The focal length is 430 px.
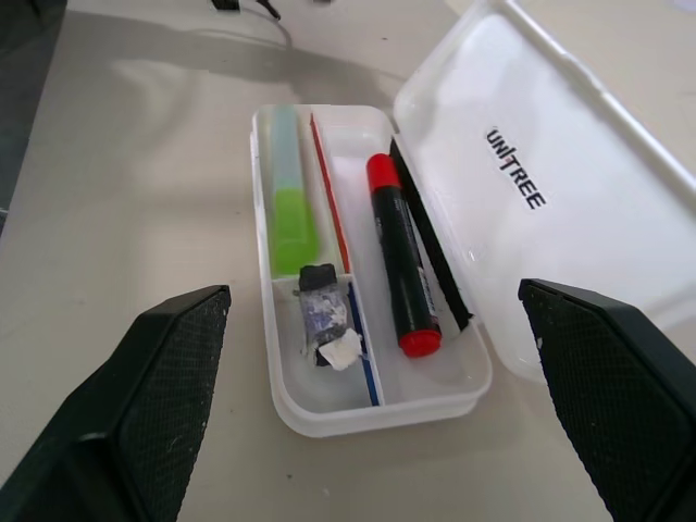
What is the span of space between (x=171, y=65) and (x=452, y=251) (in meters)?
0.234

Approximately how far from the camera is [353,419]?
148 millimetres

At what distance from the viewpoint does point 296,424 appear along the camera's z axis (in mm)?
147

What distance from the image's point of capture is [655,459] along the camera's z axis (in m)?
0.060

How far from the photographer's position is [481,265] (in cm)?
18.6

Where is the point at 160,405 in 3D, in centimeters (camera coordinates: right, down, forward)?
(-2.7, 2.2, 6.4)

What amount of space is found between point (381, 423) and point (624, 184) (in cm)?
12.0

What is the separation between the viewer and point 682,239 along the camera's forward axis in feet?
0.431

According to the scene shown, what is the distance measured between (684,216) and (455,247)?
0.086 meters

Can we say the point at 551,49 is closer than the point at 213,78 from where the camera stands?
Yes

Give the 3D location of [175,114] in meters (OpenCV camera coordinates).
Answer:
(-0.100, -0.089, 0.260)

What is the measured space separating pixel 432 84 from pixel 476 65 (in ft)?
0.095

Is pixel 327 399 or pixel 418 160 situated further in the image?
pixel 418 160

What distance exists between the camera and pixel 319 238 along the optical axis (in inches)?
7.99

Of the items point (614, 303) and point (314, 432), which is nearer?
point (614, 303)

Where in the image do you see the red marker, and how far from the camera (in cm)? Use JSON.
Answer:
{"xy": [398, 256], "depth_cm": 19.5}

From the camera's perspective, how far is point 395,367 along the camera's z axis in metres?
0.184

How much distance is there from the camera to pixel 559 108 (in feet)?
0.559
